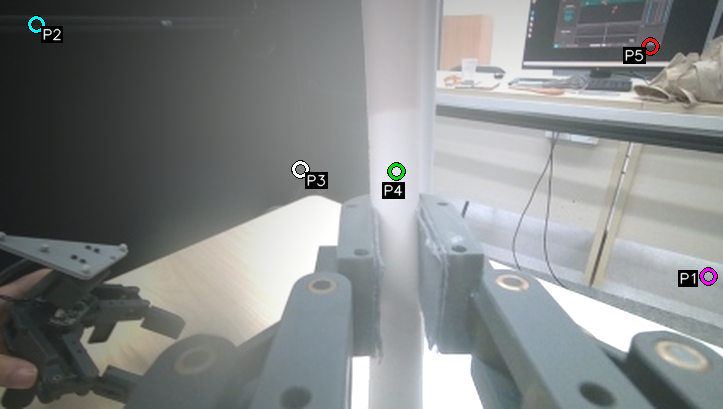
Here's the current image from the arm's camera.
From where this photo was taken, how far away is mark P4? 0.091 metres.
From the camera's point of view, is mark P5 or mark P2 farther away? Mark P5.
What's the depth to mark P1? 1.554 metres.
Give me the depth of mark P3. 1.761 metres.
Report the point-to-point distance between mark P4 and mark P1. 2.089 metres.
